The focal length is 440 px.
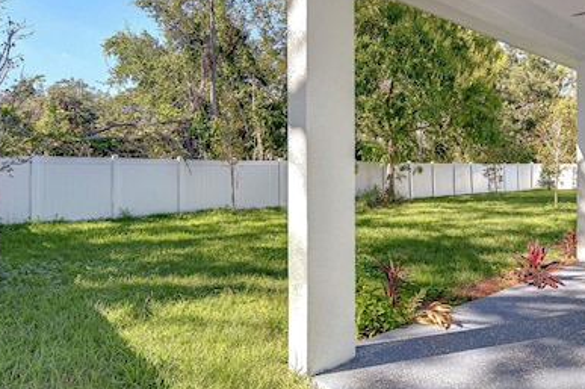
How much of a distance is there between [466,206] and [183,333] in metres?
10.7

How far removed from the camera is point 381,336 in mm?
3279

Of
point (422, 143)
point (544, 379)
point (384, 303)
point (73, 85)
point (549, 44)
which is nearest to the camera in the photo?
point (544, 379)

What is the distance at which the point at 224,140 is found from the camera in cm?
1072

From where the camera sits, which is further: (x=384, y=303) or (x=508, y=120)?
(x=508, y=120)

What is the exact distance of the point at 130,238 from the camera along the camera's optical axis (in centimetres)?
742

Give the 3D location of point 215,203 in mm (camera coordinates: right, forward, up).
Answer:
(-1870, 11348, -186)

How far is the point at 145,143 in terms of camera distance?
12330 millimetres

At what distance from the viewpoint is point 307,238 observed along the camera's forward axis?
2.59 m

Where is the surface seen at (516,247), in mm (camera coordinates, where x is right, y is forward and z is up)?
(3374, 6381, -790)

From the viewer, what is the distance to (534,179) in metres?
20.5

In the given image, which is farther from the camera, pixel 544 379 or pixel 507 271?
pixel 507 271

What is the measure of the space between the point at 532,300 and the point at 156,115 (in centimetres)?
1135

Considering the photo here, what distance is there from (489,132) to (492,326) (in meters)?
10.5

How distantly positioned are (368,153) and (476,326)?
10080 millimetres

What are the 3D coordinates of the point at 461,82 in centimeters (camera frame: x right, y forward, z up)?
(457, 1124, 302)

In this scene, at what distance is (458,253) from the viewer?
6.10 metres

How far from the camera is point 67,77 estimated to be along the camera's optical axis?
66.4 feet

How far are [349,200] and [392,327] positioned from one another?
1241mm

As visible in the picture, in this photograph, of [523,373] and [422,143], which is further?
[422,143]

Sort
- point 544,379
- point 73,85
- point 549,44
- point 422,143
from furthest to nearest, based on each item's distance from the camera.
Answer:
point 73,85, point 422,143, point 549,44, point 544,379

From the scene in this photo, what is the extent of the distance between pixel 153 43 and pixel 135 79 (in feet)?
5.36

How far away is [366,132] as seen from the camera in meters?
12.5
